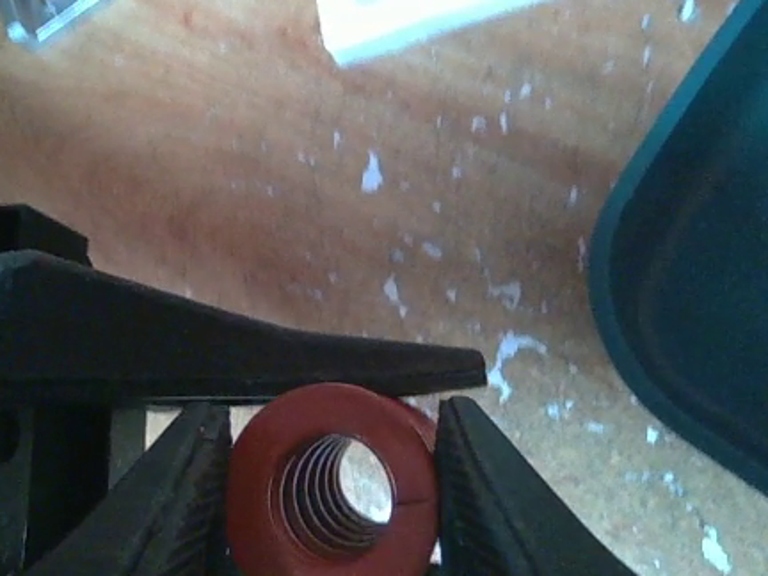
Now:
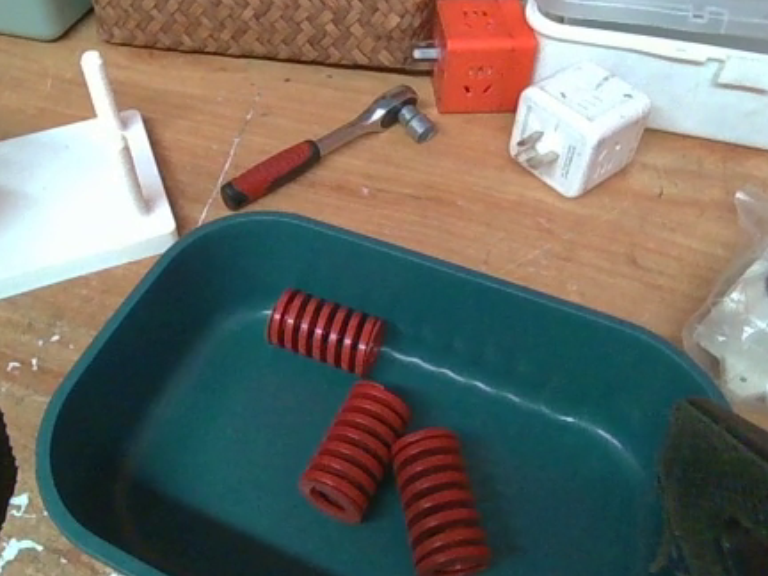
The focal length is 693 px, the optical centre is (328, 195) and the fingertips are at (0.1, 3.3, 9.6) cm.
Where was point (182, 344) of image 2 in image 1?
[726, 119]
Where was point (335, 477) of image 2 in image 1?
out of view
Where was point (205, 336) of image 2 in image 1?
[753, 106]
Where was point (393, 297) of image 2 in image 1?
out of view
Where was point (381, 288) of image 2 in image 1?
out of view
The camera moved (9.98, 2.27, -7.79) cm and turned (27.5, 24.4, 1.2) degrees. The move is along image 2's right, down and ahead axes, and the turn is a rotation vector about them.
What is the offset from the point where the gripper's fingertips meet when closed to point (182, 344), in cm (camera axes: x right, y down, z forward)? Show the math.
Same point in image 1: (726, 119)
Lens distortion: small
With the camera's turn undone = (726, 119) rotated by (-27.5, -24.4, -1.2) degrees = (404, 452)
Disparity in x = 404 - 182 = 222 px
Pixels from centre = 404 - 328 = 76 px
Depth = (focal length * move right - pixels from centre * move ahead) / disparity = (693 * 9.98 - 76 * (-7.79)) / 222 = (6916.14 - (-592.04)) / 222 = 7508.18 / 222 = 33.8 cm
Right of the camera = (x - centre x) * depth / focal length = (182 - 328) * 33.8 / 693 = -7.1 cm
Down from the camera = (y - centre y) * depth / focal length = (344 - 195) * 33.8 / 693 = 7.3 cm
Offset = (right, down, depth) - fingertips = (-7.1, 7.3, 33.8) - (0.1, 3.3, 9.6) = (-7.2, 4.0, 24.2) cm
Between the fingers? no
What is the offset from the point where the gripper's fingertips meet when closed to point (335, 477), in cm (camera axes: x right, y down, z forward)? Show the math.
Same point in image 1: out of view, so can't triangulate
Estimated depth: about 27.6 cm
Right of the camera = (x - centre x) * depth / focal length = (335 - 328) * 27.6 / 693 = 0.3 cm
Down from the camera = (y - centre y) * depth / focal length = (477 - 195) * 27.6 / 693 = 11.2 cm
Offset = (right, down, depth) - fingertips = (0.3, 11.2, 27.6) - (0.1, 3.3, 9.6) = (0.2, 7.9, 18.0) cm
Between the fingers? no
